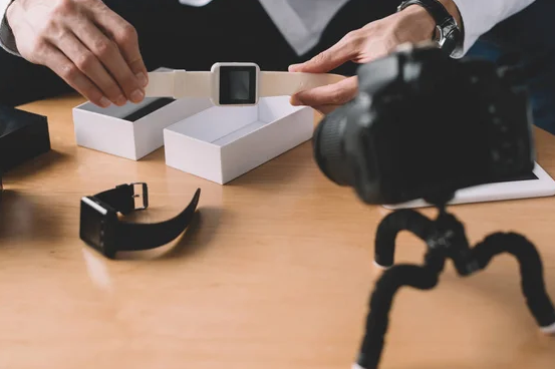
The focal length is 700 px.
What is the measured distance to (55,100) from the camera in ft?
3.49

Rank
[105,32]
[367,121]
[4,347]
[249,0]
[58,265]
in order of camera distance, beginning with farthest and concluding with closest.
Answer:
[249,0] > [105,32] > [58,265] > [4,347] > [367,121]

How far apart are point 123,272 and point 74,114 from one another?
1.04 ft

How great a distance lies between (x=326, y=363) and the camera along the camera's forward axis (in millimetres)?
575

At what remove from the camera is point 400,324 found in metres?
0.62

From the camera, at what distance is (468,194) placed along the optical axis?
794 mm

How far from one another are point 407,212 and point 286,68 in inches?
27.5

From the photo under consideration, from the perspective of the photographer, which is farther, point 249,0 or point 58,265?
point 249,0

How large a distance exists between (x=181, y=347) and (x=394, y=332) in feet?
0.60

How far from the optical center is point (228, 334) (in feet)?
1.99

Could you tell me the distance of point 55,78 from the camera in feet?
3.58

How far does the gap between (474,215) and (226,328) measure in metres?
0.32

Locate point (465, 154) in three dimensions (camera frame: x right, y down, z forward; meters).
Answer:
(0.13, -0.02, 0.48)

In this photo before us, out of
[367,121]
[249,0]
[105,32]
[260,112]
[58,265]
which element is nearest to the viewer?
[367,121]

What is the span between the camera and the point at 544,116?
124 centimetres

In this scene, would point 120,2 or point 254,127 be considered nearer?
point 254,127

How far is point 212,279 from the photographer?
68 cm

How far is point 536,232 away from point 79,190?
1.71ft

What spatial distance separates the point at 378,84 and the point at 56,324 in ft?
1.17

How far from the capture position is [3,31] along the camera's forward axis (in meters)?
0.97

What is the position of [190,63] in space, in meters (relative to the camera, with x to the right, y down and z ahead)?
(-0.16, -0.22, 1.28)

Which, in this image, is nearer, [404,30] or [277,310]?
[277,310]

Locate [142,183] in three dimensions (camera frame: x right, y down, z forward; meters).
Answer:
(-0.15, 0.00, 0.80)
